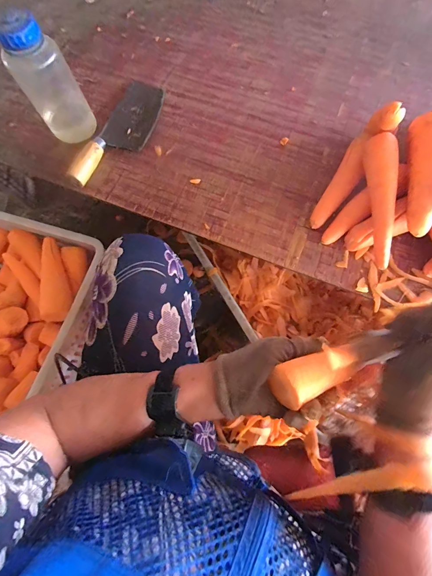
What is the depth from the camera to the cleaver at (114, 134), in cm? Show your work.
Edge pixels: (156, 86), (83, 187)
Physical size across the view ≈ 23.2 cm
Apparent size = sqrt((156 - 83)^2 + (187 - 86)^2) = 125 px
Focal length ≈ 290 px
Distance = focal length * physical size / apparent size = 290 * 23.2 / 125 = 53.8 cm
